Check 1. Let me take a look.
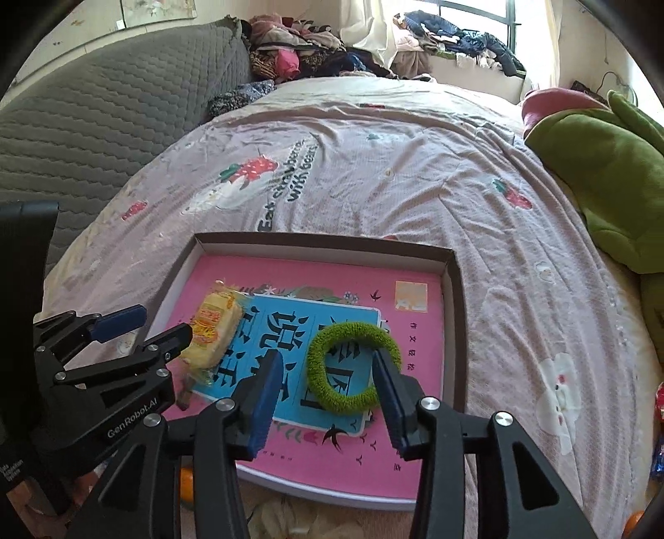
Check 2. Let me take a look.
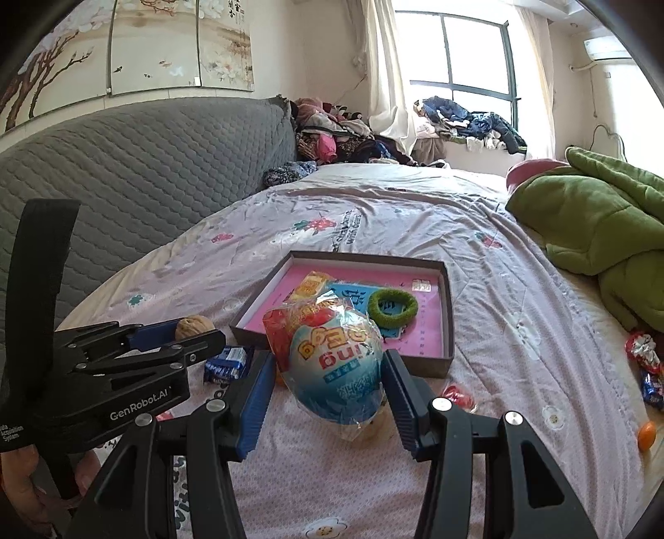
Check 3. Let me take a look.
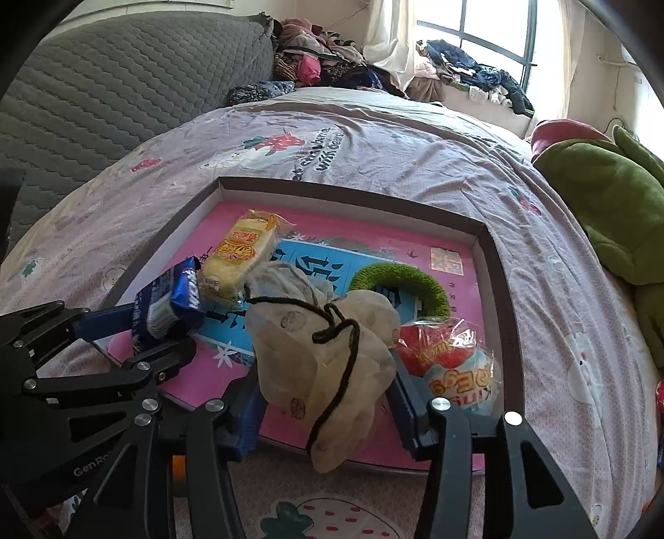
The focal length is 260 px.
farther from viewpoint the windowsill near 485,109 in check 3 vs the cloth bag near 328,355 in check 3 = The windowsill
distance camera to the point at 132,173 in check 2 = 588 millimeters
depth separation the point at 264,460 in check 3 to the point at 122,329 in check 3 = 22 millimeters
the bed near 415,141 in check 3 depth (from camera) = 423 millimeters
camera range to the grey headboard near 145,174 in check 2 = 638 millimeters
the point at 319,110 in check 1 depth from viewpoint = 533 millimeters
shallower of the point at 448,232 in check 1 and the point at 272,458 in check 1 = The point at 272,458 in check 1
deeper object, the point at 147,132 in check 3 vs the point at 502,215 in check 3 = The point at 147,132 in check 3
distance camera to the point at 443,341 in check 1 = 201 millimeters
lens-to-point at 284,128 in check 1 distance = 499 millimeters
